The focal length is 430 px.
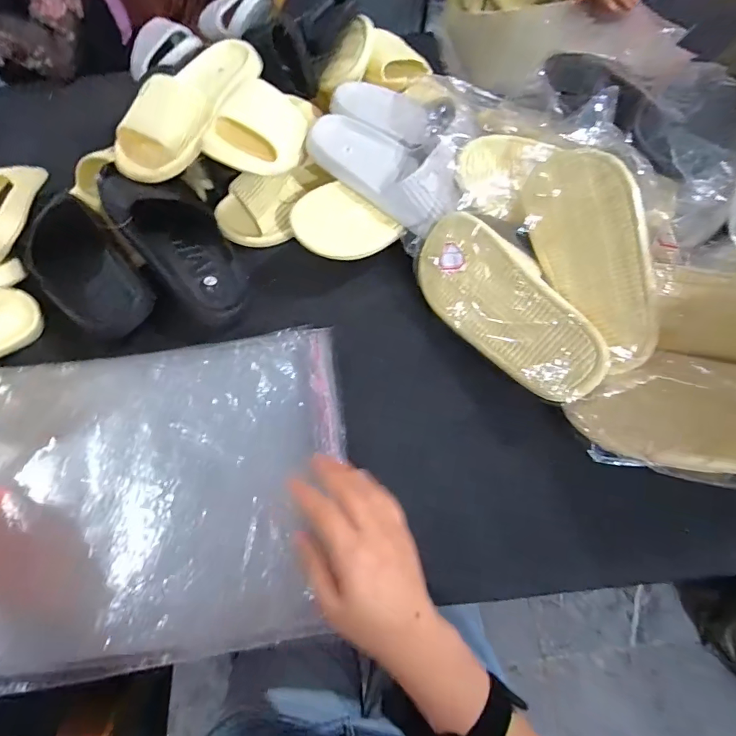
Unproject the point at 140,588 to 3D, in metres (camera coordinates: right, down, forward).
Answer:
(-0.209, 0.203, 0.397)

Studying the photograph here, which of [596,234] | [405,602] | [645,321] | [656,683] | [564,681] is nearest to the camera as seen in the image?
[405,602]

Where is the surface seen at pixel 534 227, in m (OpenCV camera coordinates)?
(0.181, -0.152, 0.468)

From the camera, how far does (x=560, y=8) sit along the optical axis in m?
0.854

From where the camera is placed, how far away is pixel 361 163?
554 mm

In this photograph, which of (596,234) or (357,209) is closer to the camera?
(596,234)

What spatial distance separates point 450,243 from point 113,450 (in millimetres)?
431

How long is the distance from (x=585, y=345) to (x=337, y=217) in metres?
0.322

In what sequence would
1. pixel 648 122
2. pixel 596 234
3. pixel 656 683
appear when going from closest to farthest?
pixel 596 234 < pixel 648 122 < pixel 656 683

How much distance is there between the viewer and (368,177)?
0.552m

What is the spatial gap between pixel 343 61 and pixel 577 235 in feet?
1.407

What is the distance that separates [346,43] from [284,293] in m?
0.390

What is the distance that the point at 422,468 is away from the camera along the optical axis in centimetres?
47.9

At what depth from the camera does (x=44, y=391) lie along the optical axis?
1.603ft

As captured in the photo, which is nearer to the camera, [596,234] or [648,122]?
[596,234]

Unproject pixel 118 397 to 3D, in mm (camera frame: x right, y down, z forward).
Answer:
(-282, 33, 489)

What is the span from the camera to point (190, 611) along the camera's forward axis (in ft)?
1.281

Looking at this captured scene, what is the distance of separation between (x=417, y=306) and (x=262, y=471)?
0.267m

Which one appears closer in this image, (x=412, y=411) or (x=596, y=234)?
(x=596, y=234)

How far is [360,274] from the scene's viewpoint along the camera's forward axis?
56.5cm

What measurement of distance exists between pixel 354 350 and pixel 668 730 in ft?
3.457

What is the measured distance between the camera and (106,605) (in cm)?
39.2

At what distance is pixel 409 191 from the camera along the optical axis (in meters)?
0.520
